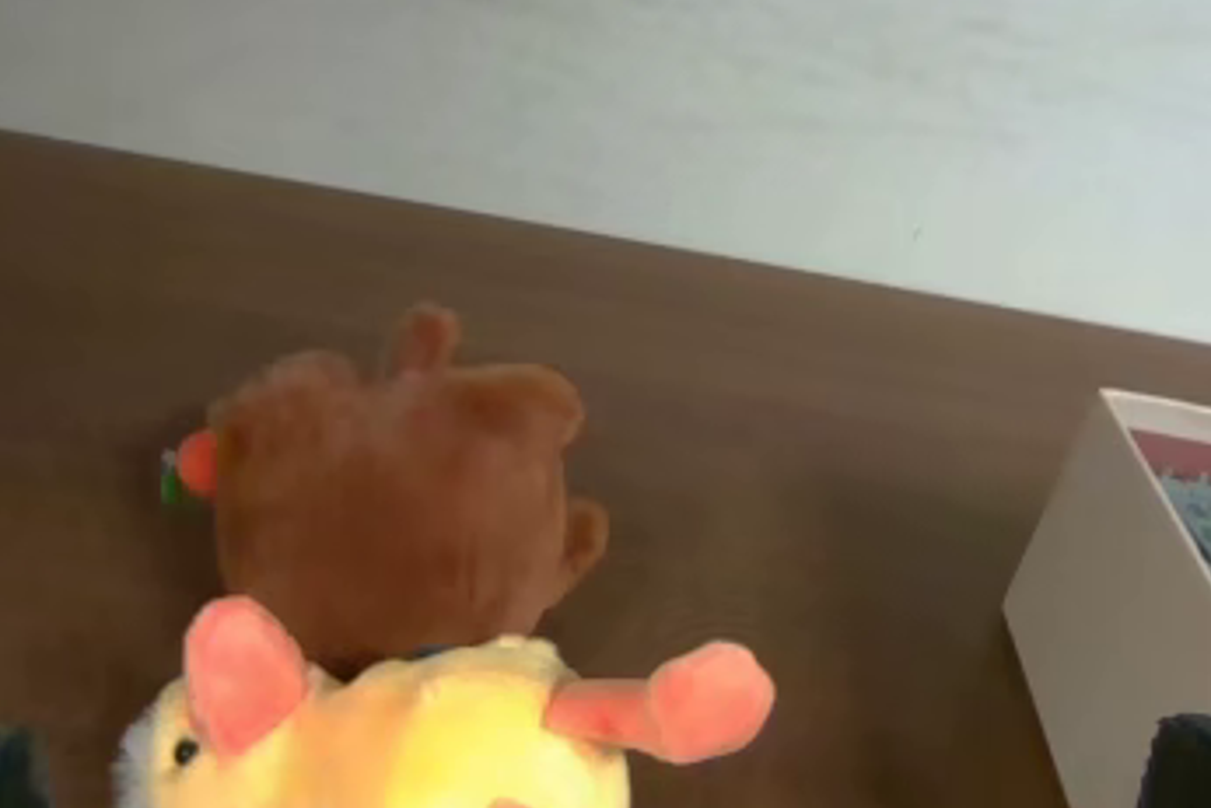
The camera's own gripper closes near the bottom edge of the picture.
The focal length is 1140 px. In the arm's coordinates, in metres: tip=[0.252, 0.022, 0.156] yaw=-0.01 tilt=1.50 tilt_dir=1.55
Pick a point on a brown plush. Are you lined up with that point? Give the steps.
Brown plush: pixel (404, 533)
Where the gripper would land if it went straight down: below the image
Error right in the image ≈ -0.035 m
Error up in the image ≈ 0.165 m
Image right, in the arm's axes = (cos(yaw), sin(yaw)) = (cos(-0.01), sin(-0.01)) = (1.000, -0.010)
Image up, in the arm's axes = (-sin(yaw), cos(yaw)) = (0.010, 1.000)
Move = error right · image right + error up · image up = -0.035 · (1.000, -0.010) + 0.165 · (0.010, 1.000) = (-0.033, 0.165) m
New position = tip + move = (0.252, 0.022) + (-0.033, 0.165) = (0.219, 0.187) m
Length of the move = √((-0.033)² + 0.165²) = 0.168 m
Lined up (within 0.02 m)? 0.168 ≥ 0.02, so no
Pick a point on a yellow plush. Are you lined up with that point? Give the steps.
Yellow plush: pixel (411, 795)
Where the gripper would land if it went straight down: below the image
Error right in the image ≈ -0.020 m
Error up in the image ≈ 0.084 m
Image right, in the arm's axes = (cos(yaw), sin(yaw)) = (cos(-0.01), sin(-0.01)) = (1.000, -0.010)
Image up, in the arm's axes = (-sin(yaw), cos(yaw)) = (0.010, 1.000)
Move = error right · image right + error up · image up = -0.020 · (1.000, -0.010) + 0.084 · (0.010, 1.000) = (-0.019, 0.084) m
New position = tip + move = (0.252, 0.022) + (-0.019, 0.084) = (0.233, 0.106) m
Length of the move = √((-0.019)² + 0.084²) = 0.086 m
Lined up (within 0.02 m)? 0.086 ≥ 0.02, so no
